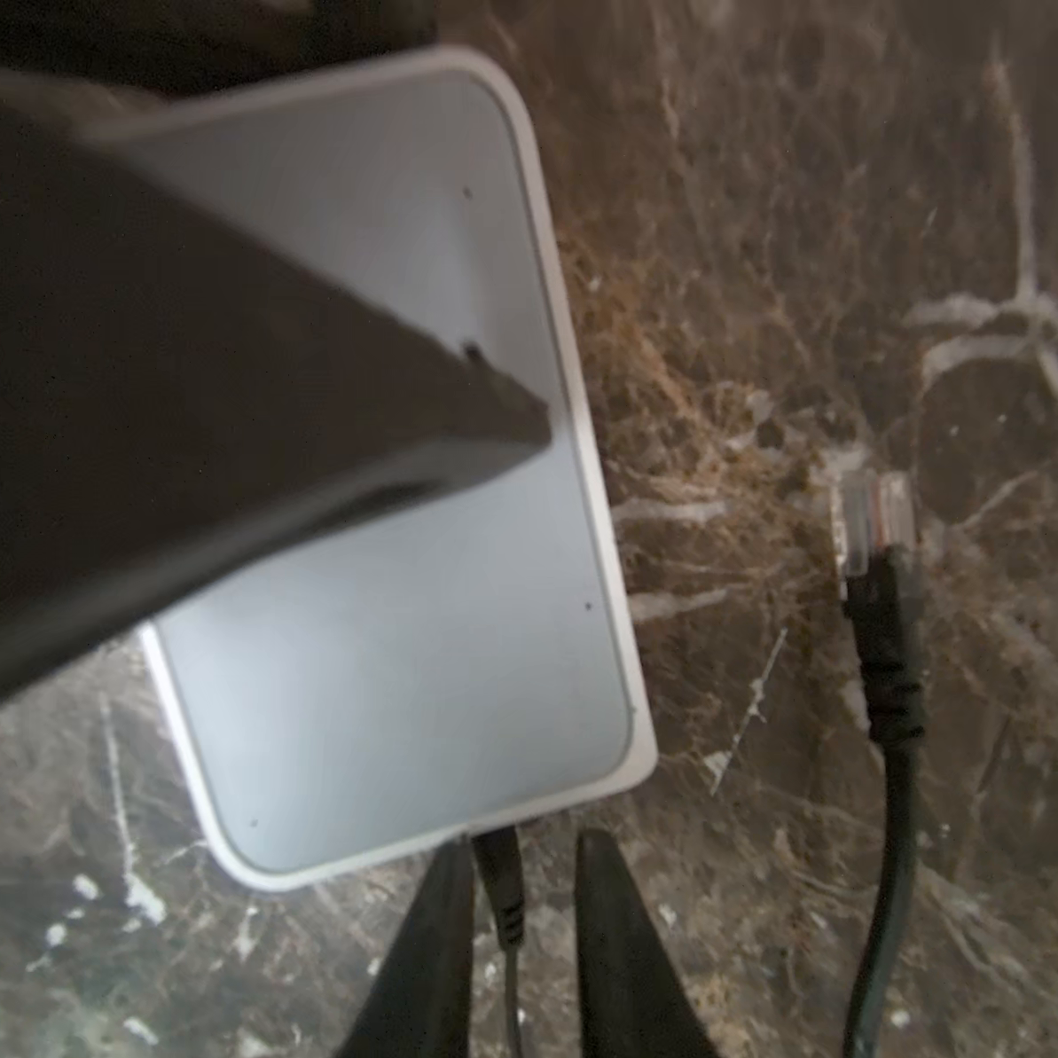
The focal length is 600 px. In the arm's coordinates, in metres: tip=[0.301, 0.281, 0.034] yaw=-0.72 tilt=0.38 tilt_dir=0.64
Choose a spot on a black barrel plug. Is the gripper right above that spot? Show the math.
Black barrel plug: pixel (499, 885)
Spot straight below the gripper: (513, 821)
Offset right in the image ≈ -0.002 m
Offset up in the image ≈ -0.013 m
Image right, in the arm's axes = (cos(yaw), sin(yaw)) = (cos(-0.72), sin(-0.72)) = (0.752, -0.659)
Image up, in the arm's axes = (-sin(yaw), cos(yaw)) = (0.659, 0.752)
Move = offset right * image right + offset up * image up = -0.002 * (0.752, -0.659) + (-0.013) * (0.659, 0.752) = (-0.010, -0.008) m
New position = tip + move = (0.301, 0.281) + (-0.010, -0.008) = (0.291, 0.273) m
Length of the move = sqrt((-0.010)^2 + (-0.008)^2) = 0.013 m
Lined up (within 0.02 m)? 0.013 < 0.02, so yes
